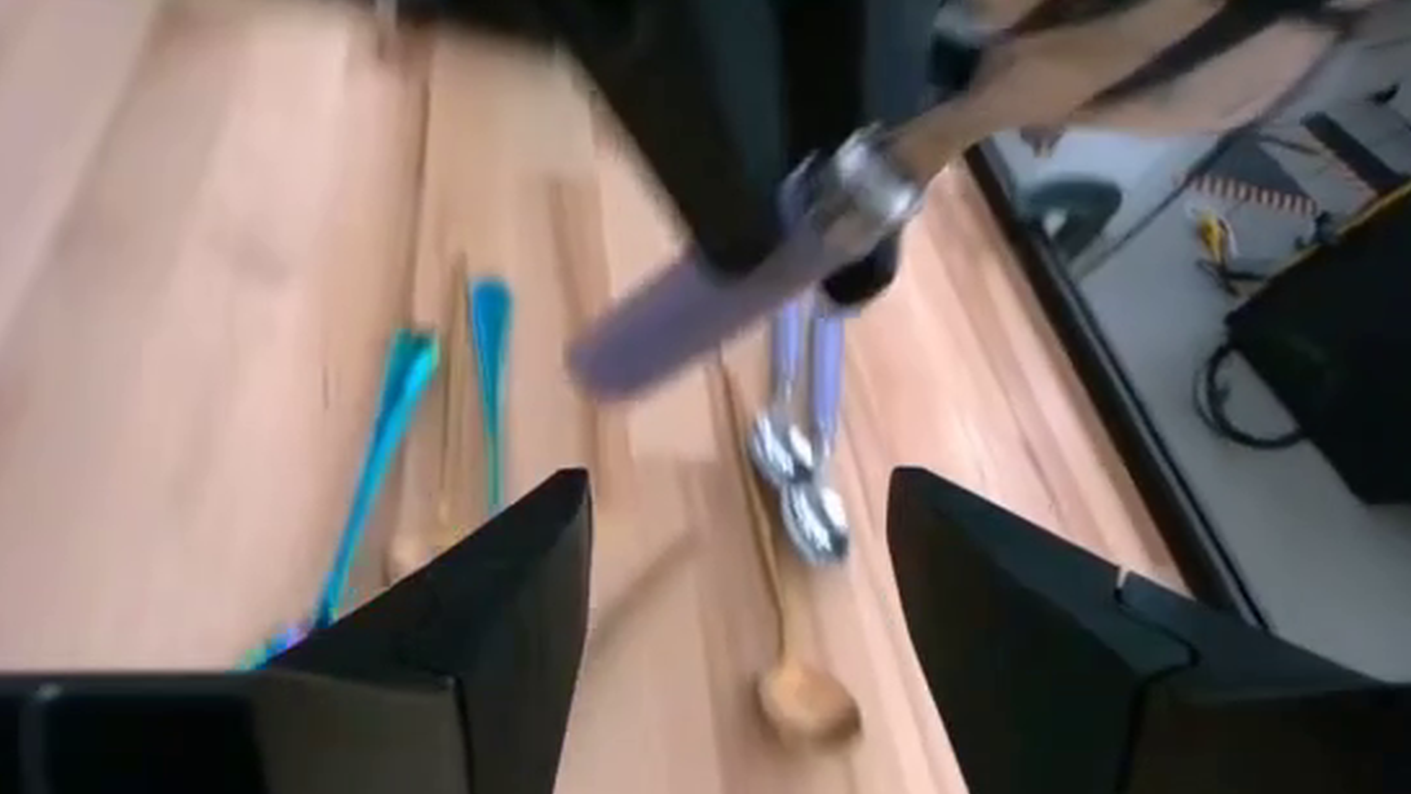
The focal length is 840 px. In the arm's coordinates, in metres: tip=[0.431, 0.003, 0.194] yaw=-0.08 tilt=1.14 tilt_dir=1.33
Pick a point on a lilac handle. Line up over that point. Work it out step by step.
Lilac handle: pixel (675, 321)
Going straight down, the gripper lands: below the image
Offset right in the image: about -0.010 m
Offset up in the image: about 0.033 m
Image right, in the arm's axes = (cos(yaw), sin(yaw)) = (cos(-0.08), sin(-0.08)) = (0.997, -0.080)
Image up, in the arm's axes = (-sin(yaw), cos(yaw)) = (0.080, 0.997)
Move = offset right * image right + offset up * image up = -0.010 * (0.997, -0.080) + 0.033 * (0.080, 0.997) = (-0.007, 0.034) m
Goal = tip + move = (0.431, 0.003) + (-0.007, 0.034) = (0.424, 0.037) m
Distance to move = sqrt((-0.007)^2 + 0.034^2) = 0.035 m
Lined up to begin with (within 0.02 m)? 0.035 >= 0.02, so no
